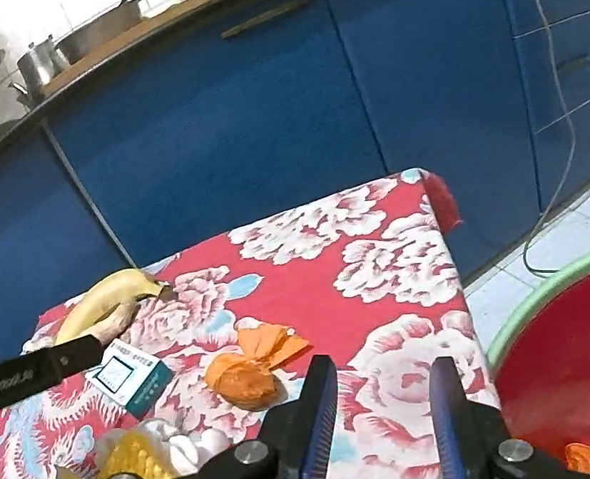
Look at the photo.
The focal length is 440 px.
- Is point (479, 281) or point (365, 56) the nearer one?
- point (365, 56)
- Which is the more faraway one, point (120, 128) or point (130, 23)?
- point (130, 23)
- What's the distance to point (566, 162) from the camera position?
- 961 millimetres
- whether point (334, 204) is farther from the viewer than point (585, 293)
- yep
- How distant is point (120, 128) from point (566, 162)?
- 1018 millimetres
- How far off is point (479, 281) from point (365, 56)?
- 613 millimetres
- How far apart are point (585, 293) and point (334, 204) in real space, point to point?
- 256 millimetres
